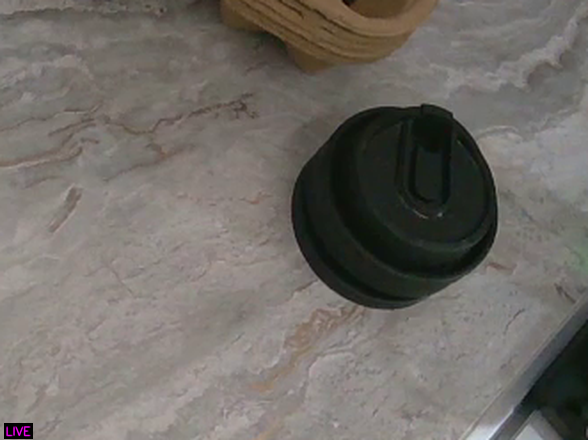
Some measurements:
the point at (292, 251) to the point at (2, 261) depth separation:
5.4 cm.
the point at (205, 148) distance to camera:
33.5 cm.
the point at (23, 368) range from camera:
26.7 cm.
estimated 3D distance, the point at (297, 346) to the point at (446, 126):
12.0 cm.
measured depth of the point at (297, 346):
31.6 cm.
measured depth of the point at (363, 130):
31.8 cm.
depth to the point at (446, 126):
32.9 cm.
